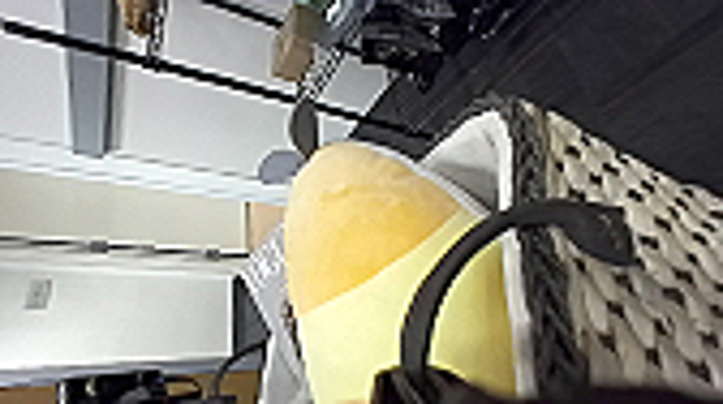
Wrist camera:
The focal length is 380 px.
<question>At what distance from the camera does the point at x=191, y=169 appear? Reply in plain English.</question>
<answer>It's about 5.3 ft away.</answer>
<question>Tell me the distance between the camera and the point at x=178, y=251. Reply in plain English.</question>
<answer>The camera is 9.1 ft from the point at x=178, y=251.</answer>
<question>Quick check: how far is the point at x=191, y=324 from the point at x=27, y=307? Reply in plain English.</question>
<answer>About 3.2 ft.</answer>
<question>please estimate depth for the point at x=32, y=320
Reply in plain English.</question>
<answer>I'd say 7.8 ft.</answer>
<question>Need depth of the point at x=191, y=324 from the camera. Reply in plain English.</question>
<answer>Close to 9.0 ft.</answer>
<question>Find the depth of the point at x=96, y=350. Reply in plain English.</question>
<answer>Maybe 8.1 ft.</answer>
